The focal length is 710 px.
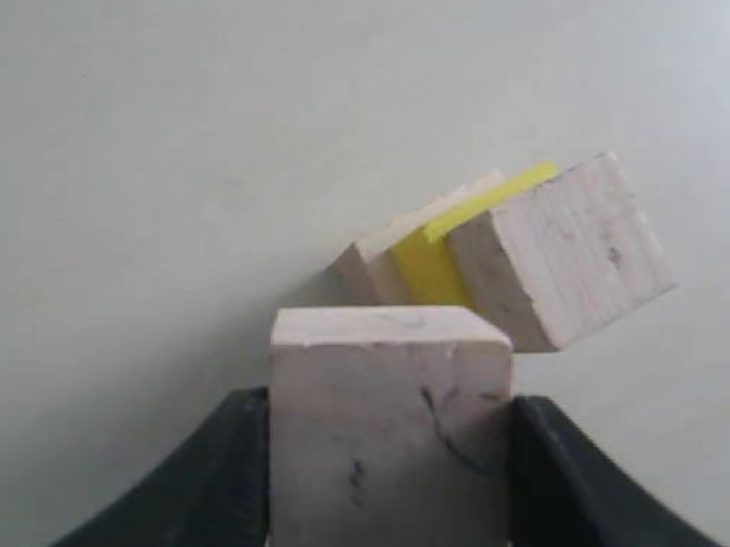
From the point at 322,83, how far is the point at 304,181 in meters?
0.06

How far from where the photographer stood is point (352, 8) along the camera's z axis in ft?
1.39

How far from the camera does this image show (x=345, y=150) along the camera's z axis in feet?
1.35

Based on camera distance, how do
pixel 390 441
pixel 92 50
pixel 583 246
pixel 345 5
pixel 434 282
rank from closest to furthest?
1. pixel 390 441
2. pixel 583 246
3. pixel 434 282
4. pixel 92 50
5. pixel 345 5

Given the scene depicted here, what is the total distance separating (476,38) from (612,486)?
0.39m

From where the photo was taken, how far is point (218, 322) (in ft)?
1.28

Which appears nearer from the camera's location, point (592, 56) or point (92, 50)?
point (92, 50)

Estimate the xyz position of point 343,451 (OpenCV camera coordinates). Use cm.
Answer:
(-0.3, 2.3, 9.5)

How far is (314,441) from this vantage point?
0.11 metres

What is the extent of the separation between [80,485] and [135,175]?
16.1 centimetres

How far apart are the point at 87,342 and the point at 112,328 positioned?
0.01 m

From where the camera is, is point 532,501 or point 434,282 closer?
point 532,501

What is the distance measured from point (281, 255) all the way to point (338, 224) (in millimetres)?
37

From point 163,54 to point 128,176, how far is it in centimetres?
7.2

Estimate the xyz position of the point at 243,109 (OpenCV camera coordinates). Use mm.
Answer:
(-69, -93, 406)

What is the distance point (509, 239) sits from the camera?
220 millimetres

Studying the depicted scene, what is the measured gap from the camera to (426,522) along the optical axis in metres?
0.08

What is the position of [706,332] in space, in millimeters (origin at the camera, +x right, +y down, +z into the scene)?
(209, 36, 437)

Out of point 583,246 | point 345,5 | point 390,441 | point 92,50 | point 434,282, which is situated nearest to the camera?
point 390,441

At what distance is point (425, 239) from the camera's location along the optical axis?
0.27 m

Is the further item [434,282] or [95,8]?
[95,8]

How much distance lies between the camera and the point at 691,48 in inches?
18.02

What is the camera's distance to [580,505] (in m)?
0.08
